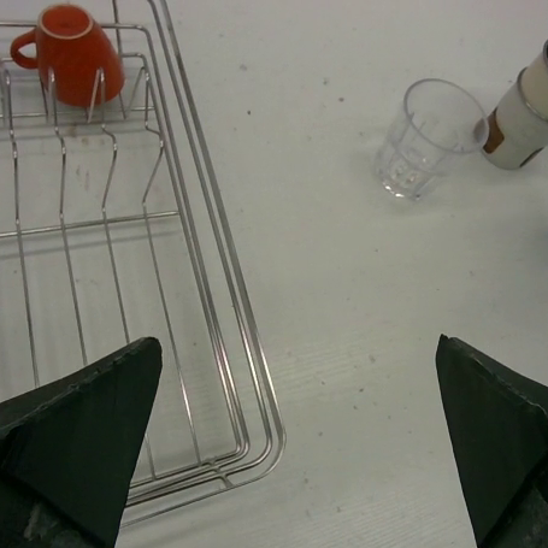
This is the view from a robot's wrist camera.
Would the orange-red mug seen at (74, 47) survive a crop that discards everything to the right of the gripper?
Yes
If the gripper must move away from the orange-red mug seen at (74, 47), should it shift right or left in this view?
Right
